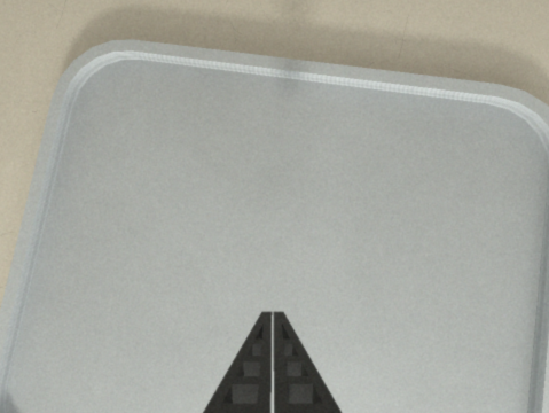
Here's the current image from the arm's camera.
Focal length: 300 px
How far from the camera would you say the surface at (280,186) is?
about 0.188m
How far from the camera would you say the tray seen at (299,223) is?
about 0.185m
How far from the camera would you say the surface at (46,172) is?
about 0.190m
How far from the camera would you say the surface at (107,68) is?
about 0.202m
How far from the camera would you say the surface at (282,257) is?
about 0.184m
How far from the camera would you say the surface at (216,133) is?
about 0.193m
